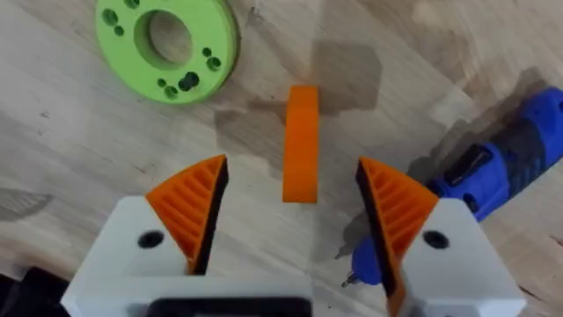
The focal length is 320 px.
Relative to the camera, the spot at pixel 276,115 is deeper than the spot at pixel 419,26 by 0.04m.
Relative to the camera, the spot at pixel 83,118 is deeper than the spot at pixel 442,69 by 0.04m.
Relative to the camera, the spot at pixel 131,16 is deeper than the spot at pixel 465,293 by 0.12m.
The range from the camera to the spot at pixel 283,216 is 0.30m.
